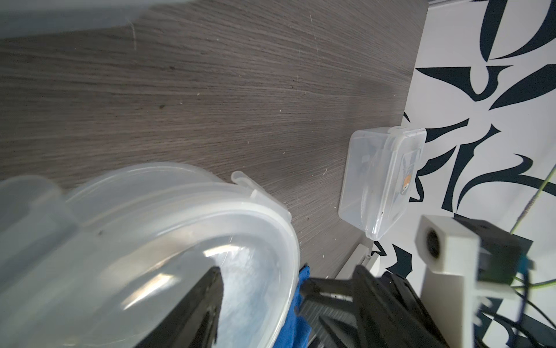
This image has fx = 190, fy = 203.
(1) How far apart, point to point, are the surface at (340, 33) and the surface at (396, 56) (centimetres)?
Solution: 21.8
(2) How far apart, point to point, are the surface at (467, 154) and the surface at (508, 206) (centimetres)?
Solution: 13.3
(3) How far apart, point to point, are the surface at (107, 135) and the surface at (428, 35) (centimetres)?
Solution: 64.9
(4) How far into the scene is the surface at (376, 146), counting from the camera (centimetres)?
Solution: 29.9
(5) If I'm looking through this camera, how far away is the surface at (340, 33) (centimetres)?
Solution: 24.4
